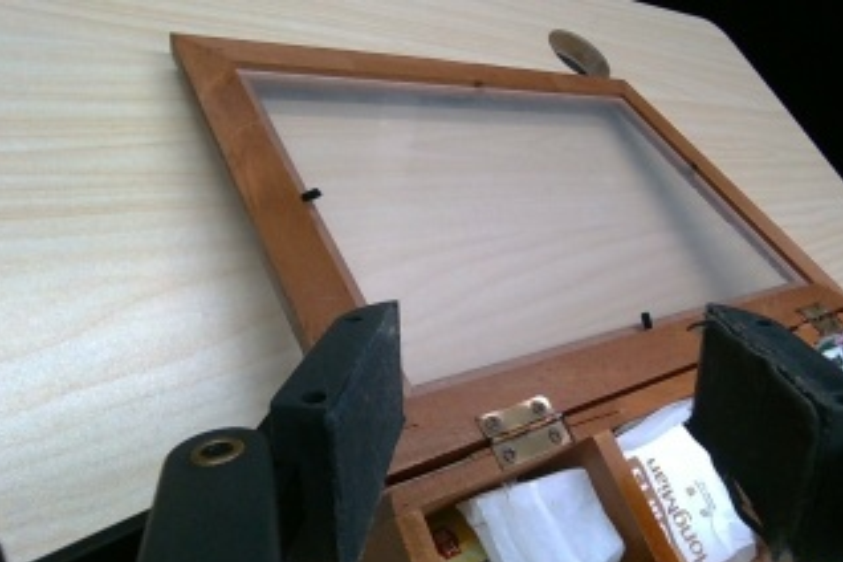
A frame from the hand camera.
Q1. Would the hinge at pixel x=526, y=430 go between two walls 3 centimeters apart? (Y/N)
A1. Y

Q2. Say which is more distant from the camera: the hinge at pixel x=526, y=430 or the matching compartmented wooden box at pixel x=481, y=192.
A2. The matching compartmented wooden box

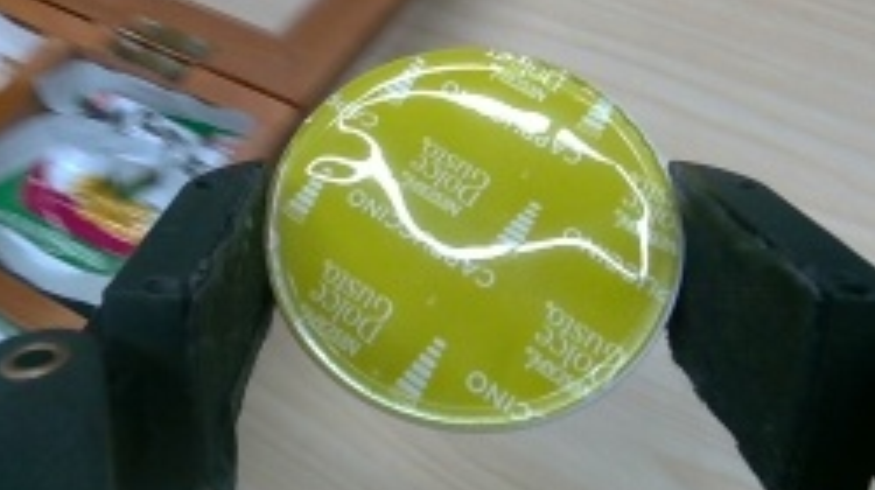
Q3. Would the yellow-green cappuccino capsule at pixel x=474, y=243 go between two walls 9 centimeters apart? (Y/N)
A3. Y

